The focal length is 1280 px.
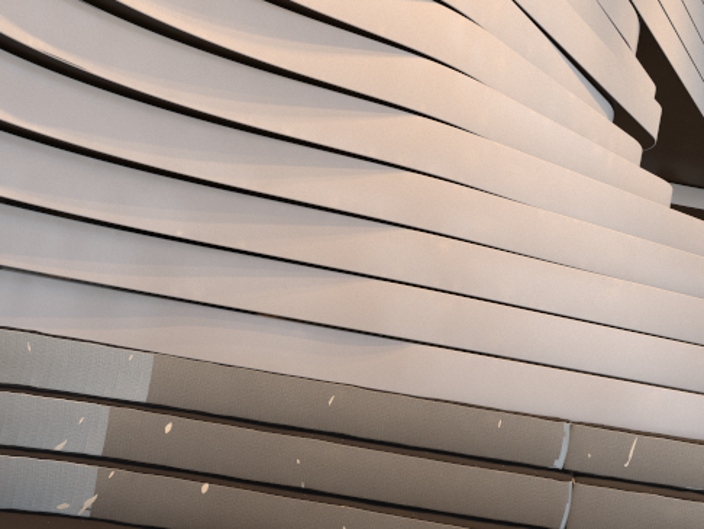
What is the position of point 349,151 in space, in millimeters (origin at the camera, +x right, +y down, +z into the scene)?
(-10, -350, 4024)

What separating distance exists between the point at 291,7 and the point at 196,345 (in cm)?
107

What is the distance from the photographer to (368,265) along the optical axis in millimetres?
4121

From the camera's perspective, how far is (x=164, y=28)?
3.54 m

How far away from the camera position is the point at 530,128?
4710mm

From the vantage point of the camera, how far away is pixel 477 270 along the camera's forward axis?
4343 millimetres

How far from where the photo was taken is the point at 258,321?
13.2 ft

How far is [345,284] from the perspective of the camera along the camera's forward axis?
410cm

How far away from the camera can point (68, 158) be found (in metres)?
3.56

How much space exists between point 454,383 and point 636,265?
1.06 m

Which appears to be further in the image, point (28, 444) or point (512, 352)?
point (512, 352)

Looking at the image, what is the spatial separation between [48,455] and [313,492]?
864 millimetres

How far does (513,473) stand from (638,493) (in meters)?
0.44

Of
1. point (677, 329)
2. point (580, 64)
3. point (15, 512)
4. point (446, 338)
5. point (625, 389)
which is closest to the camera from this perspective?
point (15, 512)

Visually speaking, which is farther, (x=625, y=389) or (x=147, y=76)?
(x=625, y=389)

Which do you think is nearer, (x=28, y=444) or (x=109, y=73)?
(x=109, y=73)

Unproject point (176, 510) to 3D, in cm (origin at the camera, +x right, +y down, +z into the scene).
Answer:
(-53, 75, 381)

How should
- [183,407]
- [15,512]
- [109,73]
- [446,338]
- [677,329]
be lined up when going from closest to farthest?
[109,73] < [15,512] < [183,407] < [446,338] < [677,329]

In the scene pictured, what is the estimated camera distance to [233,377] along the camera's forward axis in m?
4.00

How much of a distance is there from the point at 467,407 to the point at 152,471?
3.52 ft

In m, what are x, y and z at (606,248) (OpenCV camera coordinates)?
(0.92, -0.05, 4.82)

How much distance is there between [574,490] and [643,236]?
1371mm

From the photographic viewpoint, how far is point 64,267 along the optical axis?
3684 mm
